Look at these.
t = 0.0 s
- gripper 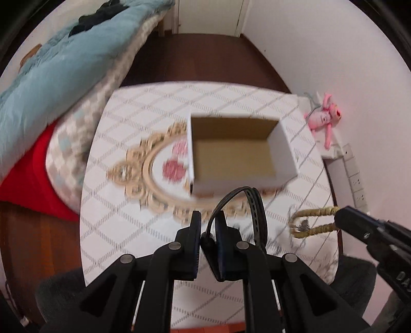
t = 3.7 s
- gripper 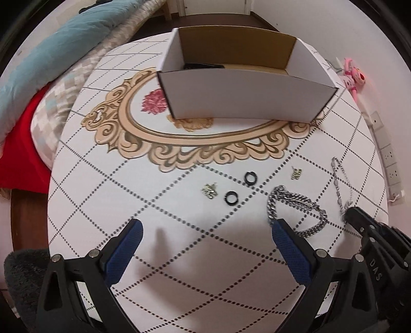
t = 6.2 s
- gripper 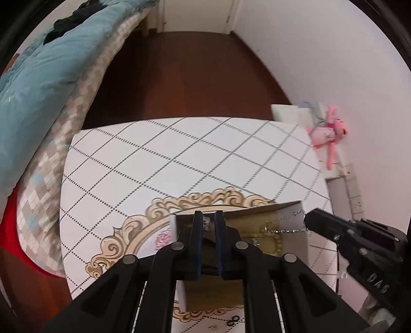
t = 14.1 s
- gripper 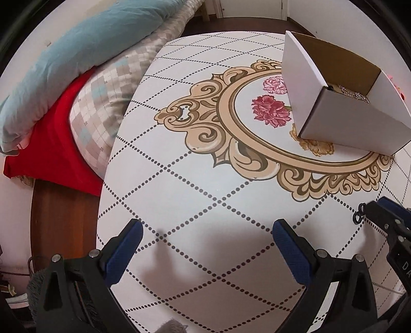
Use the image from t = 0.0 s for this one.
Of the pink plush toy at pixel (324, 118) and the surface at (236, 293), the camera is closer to the surface at (236, 293).
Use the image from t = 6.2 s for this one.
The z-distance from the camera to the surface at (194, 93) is 910 mm.
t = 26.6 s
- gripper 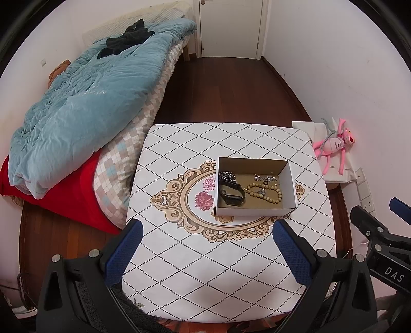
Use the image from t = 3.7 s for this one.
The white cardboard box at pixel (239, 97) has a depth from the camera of 137 mm.
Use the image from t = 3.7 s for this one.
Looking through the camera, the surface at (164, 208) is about 145 mm away.
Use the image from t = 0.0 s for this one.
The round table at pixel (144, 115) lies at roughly 324 mm from the camera.
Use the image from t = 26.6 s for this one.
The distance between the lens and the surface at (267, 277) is 283 mm.
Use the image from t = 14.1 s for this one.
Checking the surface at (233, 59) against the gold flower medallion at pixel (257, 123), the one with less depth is the gold flower medallion at pixel (257, 123).
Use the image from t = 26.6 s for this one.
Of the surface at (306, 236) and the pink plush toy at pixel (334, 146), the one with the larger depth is the pink plush toy at pixel (334, 146).
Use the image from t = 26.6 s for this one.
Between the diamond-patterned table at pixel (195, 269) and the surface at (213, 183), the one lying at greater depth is the surface at (213, 183).
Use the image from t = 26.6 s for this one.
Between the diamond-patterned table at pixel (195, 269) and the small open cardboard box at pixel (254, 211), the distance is 181 mm.
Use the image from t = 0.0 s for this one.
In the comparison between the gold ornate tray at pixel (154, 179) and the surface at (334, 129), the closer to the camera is the gold ornate tray at pixel (154, 179).
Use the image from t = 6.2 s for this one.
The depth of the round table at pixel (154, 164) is 250 mm.
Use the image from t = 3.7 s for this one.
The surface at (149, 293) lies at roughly 118 mm from the camera.
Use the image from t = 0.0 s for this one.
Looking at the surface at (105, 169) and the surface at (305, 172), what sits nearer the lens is the surface at (105, 169).
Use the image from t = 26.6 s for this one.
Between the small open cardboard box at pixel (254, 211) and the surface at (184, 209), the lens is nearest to the small open cardboard box at pixel (254, 211).
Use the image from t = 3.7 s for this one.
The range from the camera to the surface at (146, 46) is 242 mm.
